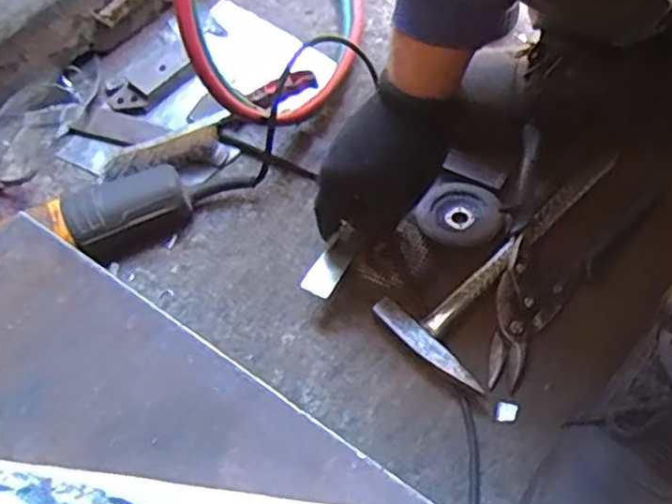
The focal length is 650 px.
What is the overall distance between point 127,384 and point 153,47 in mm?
553

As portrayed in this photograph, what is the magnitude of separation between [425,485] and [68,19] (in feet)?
1.952

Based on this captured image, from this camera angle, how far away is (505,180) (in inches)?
25.13

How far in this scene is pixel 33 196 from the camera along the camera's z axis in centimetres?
70.7

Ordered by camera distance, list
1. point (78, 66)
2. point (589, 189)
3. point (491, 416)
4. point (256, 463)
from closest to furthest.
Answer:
1. point (256, 463)
2. point (491, 416)
3. point (589, 189)
4. point (78, 66)

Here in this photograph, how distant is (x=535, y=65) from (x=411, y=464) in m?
0.377

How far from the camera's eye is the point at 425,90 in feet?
1.443

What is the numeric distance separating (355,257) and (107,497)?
1.151ft

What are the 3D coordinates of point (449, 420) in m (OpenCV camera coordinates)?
(0.099, 0.143, 0.550)

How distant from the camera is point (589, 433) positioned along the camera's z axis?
46.9 centimetres

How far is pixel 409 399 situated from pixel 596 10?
13.85 inches

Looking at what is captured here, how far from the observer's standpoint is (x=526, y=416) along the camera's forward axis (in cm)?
54.2

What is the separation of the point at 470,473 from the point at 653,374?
0.173 m

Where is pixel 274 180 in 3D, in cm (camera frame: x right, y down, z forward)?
(-5.9, -7.4, 68.3)

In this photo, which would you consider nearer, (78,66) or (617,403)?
(617,403)

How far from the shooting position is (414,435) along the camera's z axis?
55.1 cm

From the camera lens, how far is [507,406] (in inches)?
21.53

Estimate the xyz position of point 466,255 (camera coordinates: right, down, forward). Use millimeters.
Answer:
(124, 3, 597)

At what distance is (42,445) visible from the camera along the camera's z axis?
331 millimetres

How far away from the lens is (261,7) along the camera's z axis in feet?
2.641

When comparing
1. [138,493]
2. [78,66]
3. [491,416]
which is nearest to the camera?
[138,493]

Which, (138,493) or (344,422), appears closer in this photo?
(138,493)

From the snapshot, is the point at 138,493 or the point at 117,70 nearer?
the point at 138,493
